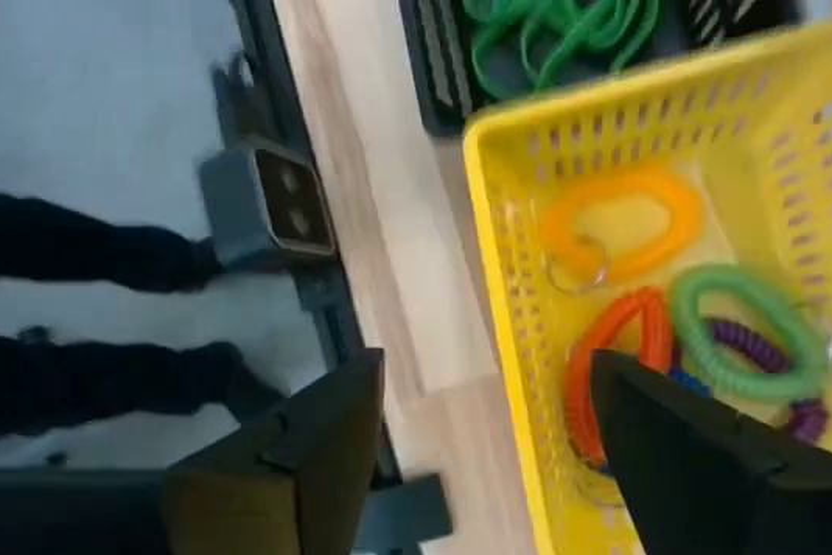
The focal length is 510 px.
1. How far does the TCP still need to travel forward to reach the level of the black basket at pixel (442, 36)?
Around 0.12 meters.
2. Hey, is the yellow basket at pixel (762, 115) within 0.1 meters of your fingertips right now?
No.
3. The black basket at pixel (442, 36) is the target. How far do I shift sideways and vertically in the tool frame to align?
Left 0.01 meters, up 0.08 meters.
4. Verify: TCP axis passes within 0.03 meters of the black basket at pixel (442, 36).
No.
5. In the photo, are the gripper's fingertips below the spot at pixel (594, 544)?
No.
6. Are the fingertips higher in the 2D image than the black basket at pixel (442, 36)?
No.
